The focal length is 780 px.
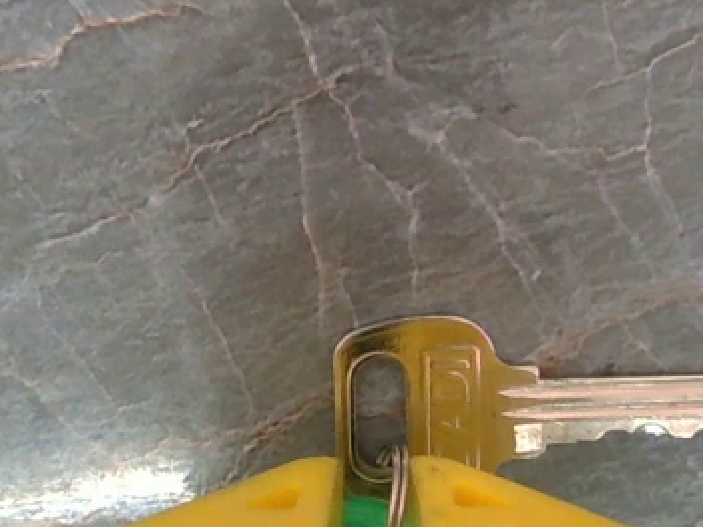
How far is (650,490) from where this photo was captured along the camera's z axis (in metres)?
0.101

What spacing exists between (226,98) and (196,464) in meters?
0.047

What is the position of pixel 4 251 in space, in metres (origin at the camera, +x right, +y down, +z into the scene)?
(-0.041, -0.002, 0.095)

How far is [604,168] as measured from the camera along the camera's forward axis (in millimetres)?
90

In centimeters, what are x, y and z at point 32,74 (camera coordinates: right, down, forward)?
(-3.6, -2.2, 8.8)

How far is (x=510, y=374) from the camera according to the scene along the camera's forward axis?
0.097m

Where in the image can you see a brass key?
[570, 406]

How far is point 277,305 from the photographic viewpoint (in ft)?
0.313

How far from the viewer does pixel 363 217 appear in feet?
0.302

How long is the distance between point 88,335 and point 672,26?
0.078 m

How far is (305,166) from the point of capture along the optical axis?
3.56 inches

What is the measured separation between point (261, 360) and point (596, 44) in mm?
55

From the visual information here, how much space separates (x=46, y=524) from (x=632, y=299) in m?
0.080

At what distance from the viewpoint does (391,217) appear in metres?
0.092

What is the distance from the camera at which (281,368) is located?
0.098 meters
